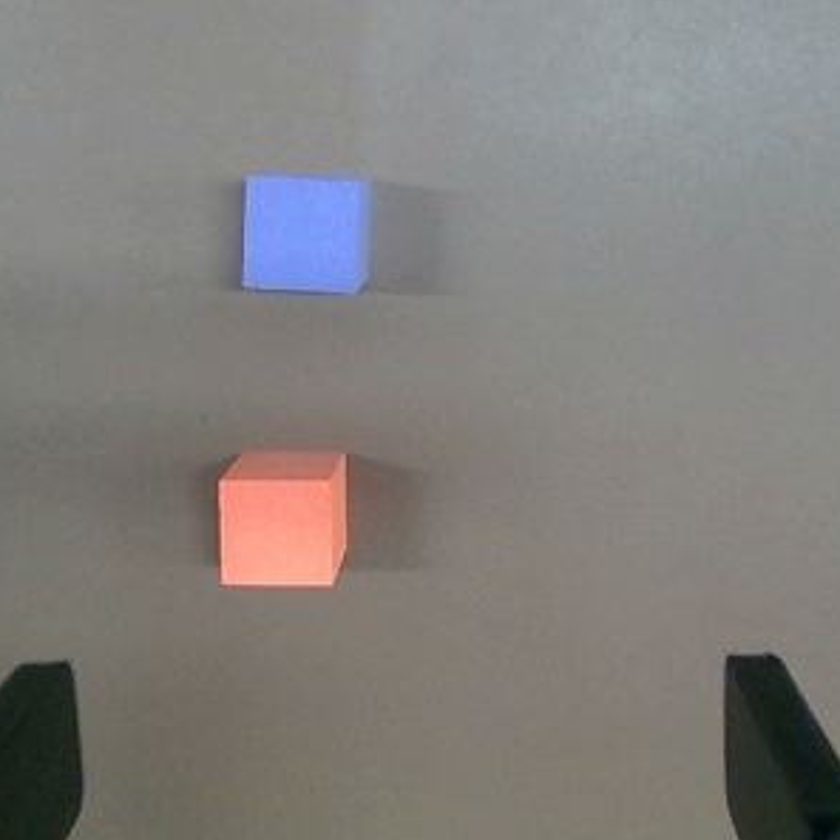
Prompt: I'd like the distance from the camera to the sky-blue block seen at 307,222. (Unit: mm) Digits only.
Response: 580

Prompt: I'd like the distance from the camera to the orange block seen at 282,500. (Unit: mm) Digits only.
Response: 600

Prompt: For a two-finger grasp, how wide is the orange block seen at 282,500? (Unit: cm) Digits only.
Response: 6.9

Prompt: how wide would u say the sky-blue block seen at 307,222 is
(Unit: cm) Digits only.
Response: 6.5

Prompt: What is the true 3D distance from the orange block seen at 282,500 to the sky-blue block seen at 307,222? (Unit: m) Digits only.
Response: 0.153

